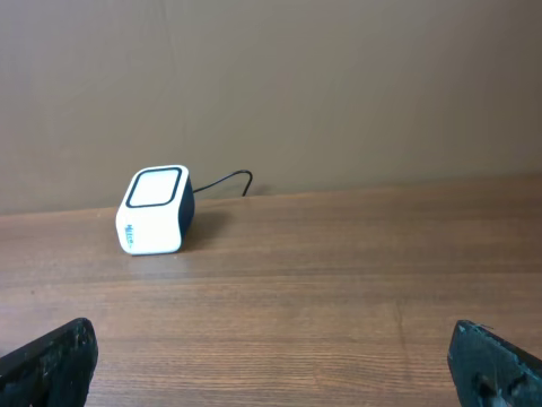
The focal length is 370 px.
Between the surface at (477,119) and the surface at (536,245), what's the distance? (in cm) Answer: 23.8 centimeters
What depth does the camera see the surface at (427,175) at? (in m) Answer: 0.617 meters
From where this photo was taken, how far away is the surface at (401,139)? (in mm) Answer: 596 millimeters
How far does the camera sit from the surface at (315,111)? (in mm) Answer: 590 millimeters
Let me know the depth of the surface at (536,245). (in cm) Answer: 41.7 centimeters
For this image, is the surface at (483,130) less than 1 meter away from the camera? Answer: Yes
